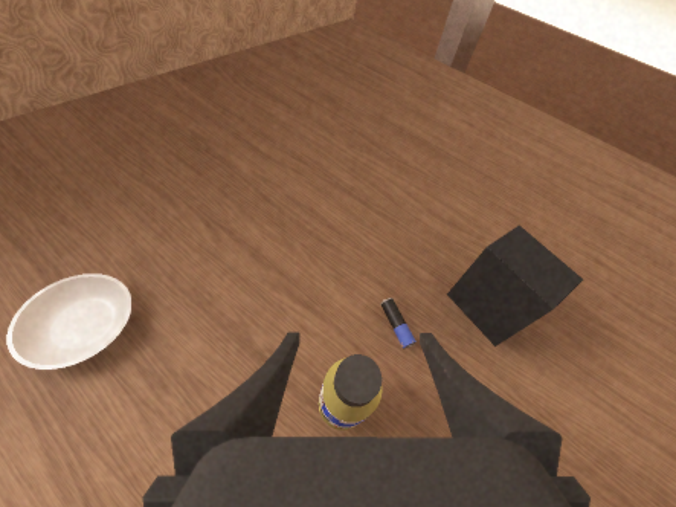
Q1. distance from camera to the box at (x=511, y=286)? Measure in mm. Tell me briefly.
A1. It's roughly 259 millimeters from the lens.

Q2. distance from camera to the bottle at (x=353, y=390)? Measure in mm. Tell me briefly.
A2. It's roughly 192 millimeters from the lens.

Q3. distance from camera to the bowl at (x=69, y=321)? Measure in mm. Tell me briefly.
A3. It's roughly 281 millimeters from the lens.

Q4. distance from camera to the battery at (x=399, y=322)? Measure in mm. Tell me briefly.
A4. It's roughly 298 millimeters from the lens.

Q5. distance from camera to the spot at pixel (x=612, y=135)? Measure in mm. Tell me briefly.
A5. It's roughly 1966 millimeters from the lens.

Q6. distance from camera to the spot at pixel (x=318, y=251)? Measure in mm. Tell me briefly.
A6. It's roughly 355 millimeters from the lens.

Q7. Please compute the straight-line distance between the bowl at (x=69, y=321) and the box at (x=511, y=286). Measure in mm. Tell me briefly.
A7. Roughly 383 millimeters.

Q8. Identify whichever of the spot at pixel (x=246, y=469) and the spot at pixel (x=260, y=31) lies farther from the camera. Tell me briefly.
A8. The spot at pixel (x=260, y=31) is deeper.

